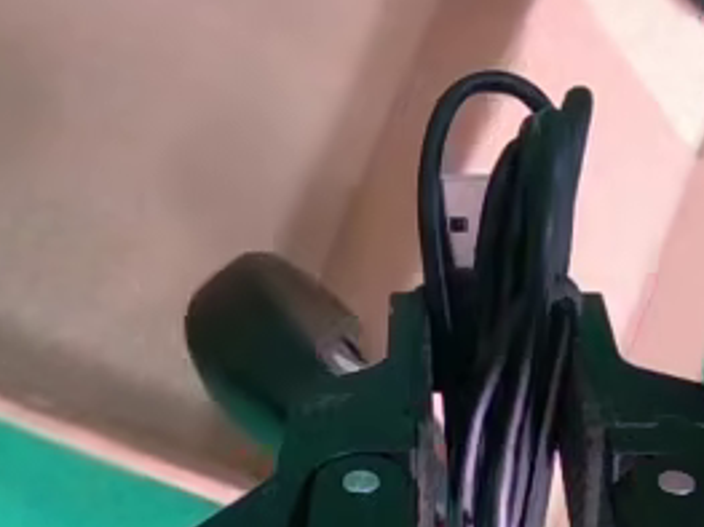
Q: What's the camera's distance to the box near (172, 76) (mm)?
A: 416
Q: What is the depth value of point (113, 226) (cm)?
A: 41
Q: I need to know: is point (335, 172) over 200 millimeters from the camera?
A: Yes
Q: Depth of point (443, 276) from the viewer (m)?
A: 0.15
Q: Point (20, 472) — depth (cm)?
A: 39
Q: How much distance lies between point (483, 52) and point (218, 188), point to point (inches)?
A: 5
